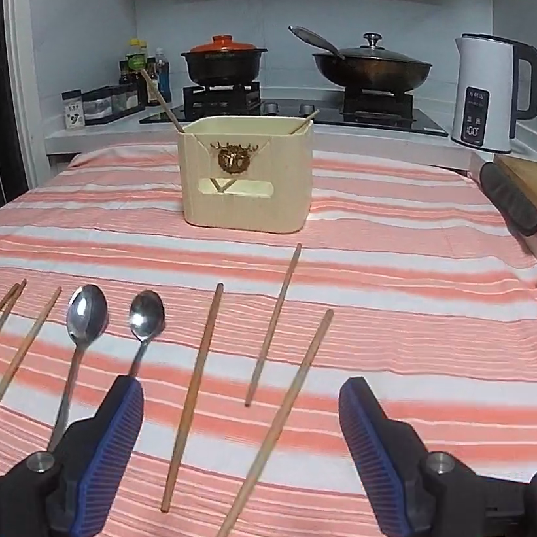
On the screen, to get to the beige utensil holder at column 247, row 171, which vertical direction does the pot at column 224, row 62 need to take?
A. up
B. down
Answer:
B
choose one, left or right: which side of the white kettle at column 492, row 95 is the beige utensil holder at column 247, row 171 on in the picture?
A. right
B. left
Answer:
B
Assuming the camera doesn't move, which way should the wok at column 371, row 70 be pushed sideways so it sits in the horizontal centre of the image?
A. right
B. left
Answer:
B
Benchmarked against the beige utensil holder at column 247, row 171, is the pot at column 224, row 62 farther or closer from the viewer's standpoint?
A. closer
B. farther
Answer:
B
